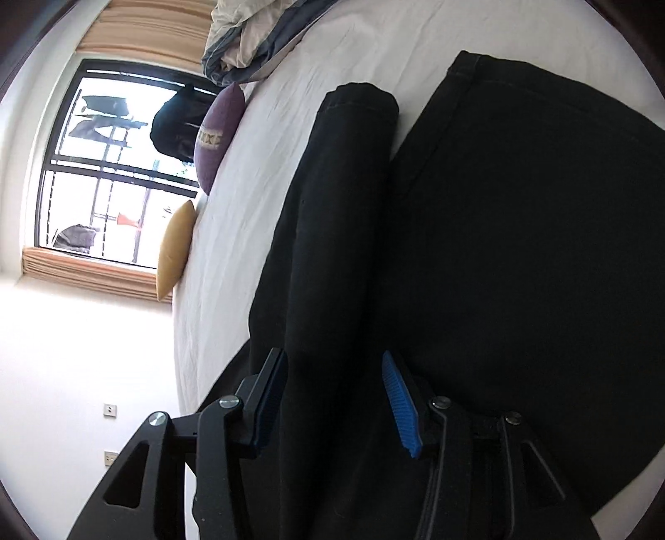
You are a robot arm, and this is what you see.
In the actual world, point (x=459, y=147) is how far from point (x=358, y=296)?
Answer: Point (x=459, y=147) and point (x=358, y=296) are 9.2 cm apart.
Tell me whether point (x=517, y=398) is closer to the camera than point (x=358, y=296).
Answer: yes
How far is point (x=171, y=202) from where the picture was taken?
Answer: The distance from the camera to point (x=171, y=202) is 282.6 cm.
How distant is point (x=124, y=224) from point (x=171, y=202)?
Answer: The Euclidean distance from point (x=171, y=202) to point (x=124, y=224) measures 78.1 cm.
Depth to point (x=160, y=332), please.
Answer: Measured from the camera, point (x=160, y=332) is 172.7 cm away.
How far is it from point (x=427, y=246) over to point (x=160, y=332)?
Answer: As the crow flies, point (x=427, y=246) to point (x=160, y=332) is 220.7 cm.
